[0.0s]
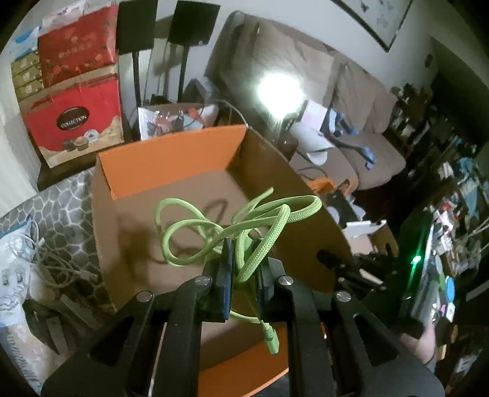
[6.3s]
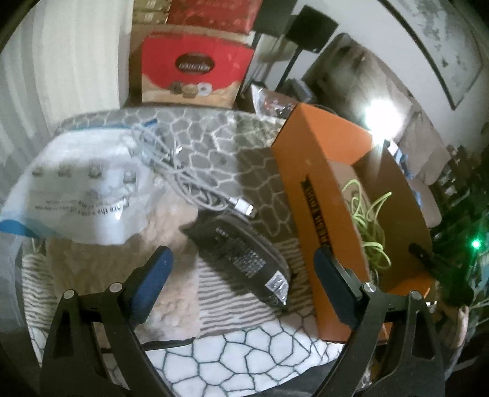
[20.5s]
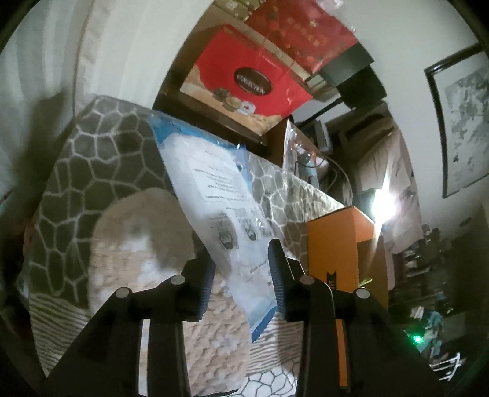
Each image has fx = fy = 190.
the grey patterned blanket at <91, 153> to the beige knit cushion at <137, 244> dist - 11.7 cm
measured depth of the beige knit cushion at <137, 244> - 12.1 cm
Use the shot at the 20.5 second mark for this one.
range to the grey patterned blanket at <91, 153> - 14.7 cm
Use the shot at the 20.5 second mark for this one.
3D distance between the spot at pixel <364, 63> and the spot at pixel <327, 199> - 53.5 cm
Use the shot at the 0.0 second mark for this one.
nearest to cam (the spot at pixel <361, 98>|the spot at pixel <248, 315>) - The spot at pixel <248, 315>
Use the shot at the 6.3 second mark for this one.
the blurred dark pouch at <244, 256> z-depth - 14.8 cm
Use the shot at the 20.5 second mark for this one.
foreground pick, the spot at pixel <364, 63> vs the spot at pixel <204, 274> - The spot at pixel <204, 274>
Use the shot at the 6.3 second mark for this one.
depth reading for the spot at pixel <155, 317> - 11.7 cm
